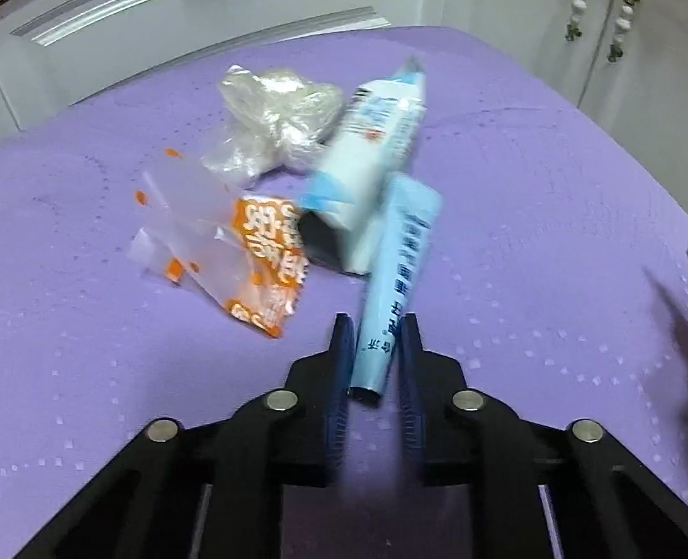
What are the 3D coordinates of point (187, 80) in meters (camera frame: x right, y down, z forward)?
(-0.119, -0.141, 0.243)

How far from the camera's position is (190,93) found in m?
0.231

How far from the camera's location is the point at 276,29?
55.8 centimetres

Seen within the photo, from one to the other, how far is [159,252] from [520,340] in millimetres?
148

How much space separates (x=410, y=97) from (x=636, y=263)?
13.3 cm

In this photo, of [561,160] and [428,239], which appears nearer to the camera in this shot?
[428,239]

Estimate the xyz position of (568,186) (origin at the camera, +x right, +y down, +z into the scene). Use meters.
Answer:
(0.111, -0.044, 0.165)

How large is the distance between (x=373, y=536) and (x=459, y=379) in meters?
0.055

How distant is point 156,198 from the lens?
11.2cm

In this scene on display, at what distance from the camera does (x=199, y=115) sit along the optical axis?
21.4cm

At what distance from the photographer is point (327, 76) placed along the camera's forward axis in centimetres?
22.8

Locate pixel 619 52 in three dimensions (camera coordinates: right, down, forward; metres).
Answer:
(0.376, -0.302, 0.364)

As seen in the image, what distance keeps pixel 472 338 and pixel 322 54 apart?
0.227m

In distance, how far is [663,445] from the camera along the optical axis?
3.71 inches

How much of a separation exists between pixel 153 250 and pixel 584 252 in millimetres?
186

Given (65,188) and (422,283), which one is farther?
(65,188)

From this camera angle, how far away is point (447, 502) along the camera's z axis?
99mm

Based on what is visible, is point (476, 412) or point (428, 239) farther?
point (428, 239)

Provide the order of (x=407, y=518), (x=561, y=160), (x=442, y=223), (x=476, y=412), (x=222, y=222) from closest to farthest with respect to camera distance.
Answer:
(x=476, y=412) < (x=407, y=518) < (x=222, y=222) < (x=442, y=223) < (x=561, y=160)

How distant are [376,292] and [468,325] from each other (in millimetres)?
35

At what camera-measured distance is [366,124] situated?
5.94 inches

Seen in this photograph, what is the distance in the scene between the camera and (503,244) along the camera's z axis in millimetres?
147

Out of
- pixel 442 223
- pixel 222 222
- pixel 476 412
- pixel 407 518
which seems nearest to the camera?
pixel 476 412
